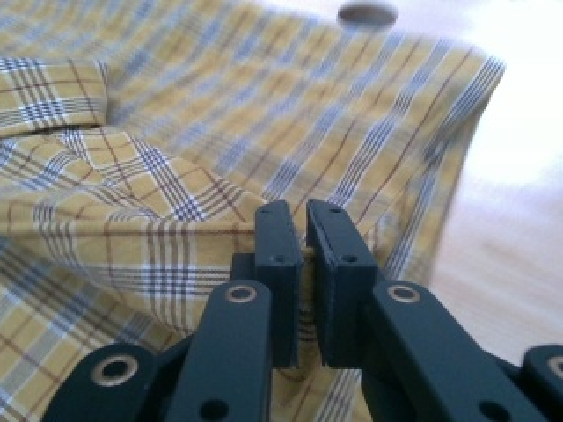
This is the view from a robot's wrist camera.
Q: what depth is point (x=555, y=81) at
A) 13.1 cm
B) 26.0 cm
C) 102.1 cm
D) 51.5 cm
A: B
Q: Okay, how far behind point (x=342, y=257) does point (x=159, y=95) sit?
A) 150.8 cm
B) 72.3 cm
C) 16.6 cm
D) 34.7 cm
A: C
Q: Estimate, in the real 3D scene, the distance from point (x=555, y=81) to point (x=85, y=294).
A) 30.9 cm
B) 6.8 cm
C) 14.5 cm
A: A
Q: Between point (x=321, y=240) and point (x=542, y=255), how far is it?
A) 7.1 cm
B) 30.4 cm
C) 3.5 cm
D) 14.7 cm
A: D
